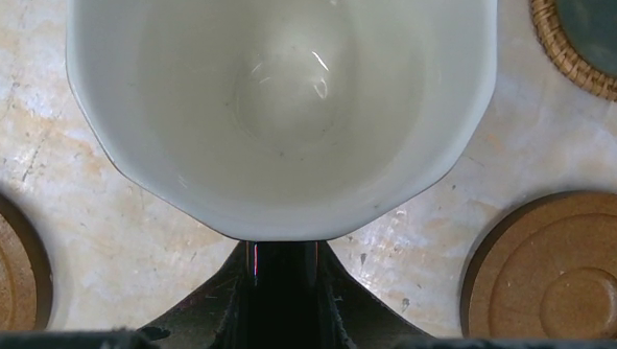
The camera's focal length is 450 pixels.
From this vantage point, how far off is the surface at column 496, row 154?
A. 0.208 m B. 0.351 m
A
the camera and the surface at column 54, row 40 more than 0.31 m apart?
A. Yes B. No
B
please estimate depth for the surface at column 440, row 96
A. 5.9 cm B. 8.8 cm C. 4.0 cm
B
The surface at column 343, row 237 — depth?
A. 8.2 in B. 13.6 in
A
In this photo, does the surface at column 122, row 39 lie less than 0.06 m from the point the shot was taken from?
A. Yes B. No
B
